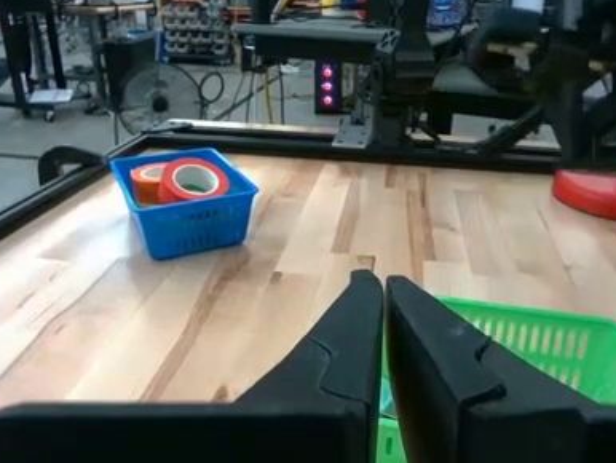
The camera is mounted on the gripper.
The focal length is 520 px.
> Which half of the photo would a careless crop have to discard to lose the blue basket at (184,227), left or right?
left
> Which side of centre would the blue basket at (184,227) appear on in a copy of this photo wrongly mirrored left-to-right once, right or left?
right
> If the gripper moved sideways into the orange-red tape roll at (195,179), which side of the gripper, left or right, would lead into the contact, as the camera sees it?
left
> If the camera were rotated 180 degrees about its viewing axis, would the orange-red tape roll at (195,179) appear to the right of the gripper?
yes
